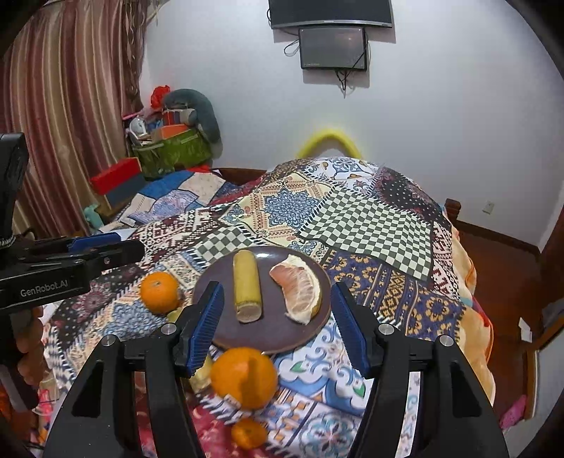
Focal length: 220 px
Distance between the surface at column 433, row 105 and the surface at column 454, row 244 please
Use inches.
Close to 40.2 in.
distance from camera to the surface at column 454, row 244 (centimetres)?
Depth: 39.7 cm.
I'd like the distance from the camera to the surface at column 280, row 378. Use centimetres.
Somewhere near 20.0 cm.
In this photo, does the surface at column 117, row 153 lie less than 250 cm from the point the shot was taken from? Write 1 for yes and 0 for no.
1
